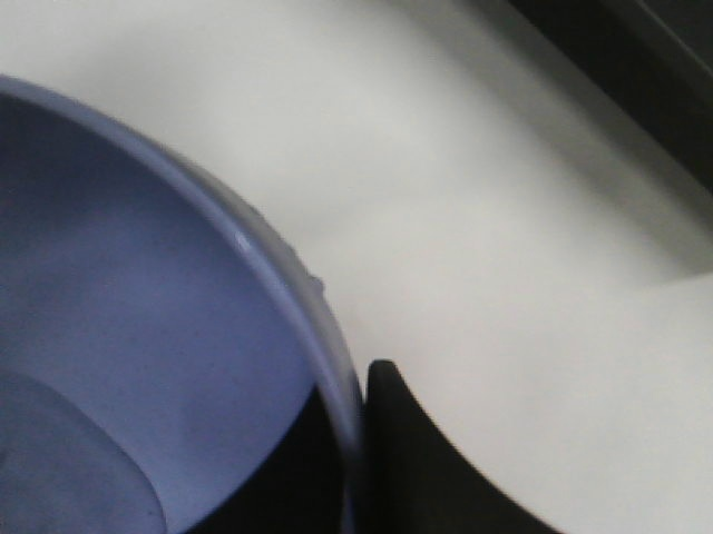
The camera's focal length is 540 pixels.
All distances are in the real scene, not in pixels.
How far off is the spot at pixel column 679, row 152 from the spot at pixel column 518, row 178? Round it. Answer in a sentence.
Measured in 3D, the distance from the spot at pixel column 518, row 178 to the spot at pixel column 679, row 152 is 9 centimetres.

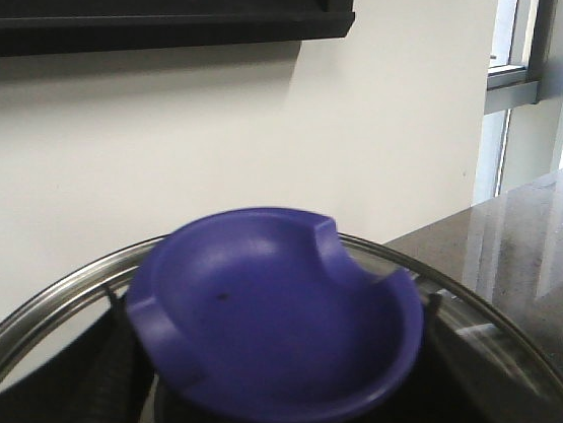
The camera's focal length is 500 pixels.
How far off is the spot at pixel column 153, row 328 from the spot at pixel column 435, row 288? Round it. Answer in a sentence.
Measured in 3D, the distance from the spot at pixel column 435, row 288 to the spot at pixel column 153, row 328 is 12 centimetres.

